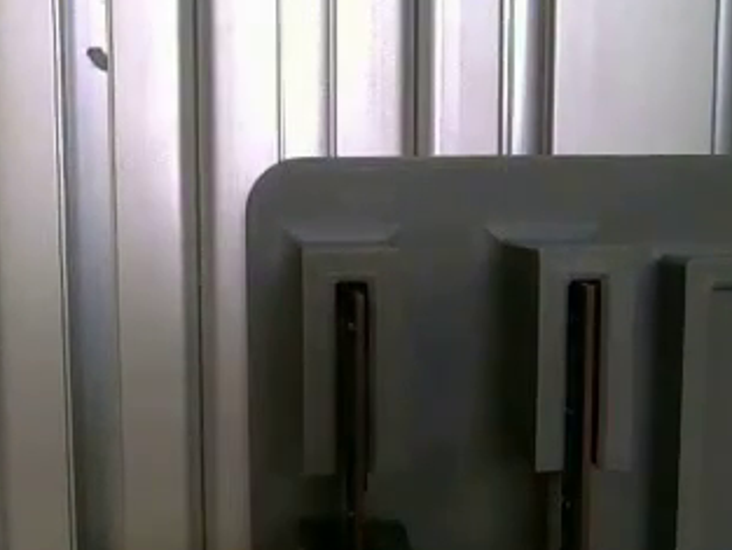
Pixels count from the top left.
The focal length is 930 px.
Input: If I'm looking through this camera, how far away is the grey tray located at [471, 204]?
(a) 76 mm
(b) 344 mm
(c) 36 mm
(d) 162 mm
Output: (d)
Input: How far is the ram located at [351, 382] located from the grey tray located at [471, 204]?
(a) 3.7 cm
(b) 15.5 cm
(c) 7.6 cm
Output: (a)
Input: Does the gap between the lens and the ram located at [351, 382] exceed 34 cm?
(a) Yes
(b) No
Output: (b)
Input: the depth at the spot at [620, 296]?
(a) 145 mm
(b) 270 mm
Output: (a)
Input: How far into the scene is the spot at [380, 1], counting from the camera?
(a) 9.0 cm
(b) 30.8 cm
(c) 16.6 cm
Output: (c)
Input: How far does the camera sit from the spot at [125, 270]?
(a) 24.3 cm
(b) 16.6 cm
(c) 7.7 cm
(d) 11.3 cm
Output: (b)
